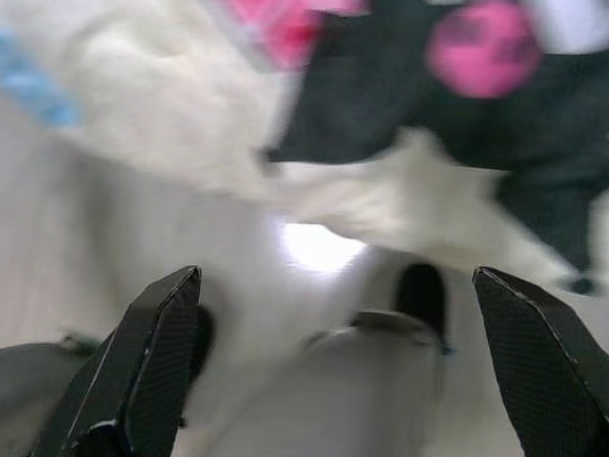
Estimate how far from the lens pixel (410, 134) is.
Close to 200 millimeters.
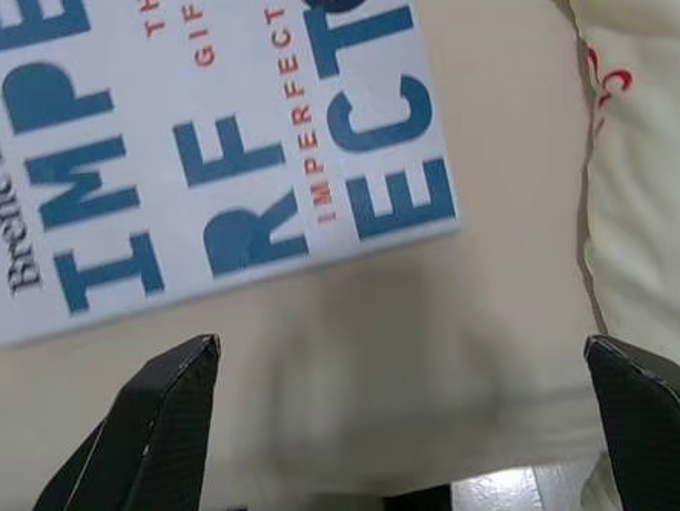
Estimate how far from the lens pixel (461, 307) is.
Close to 292 millimeters.
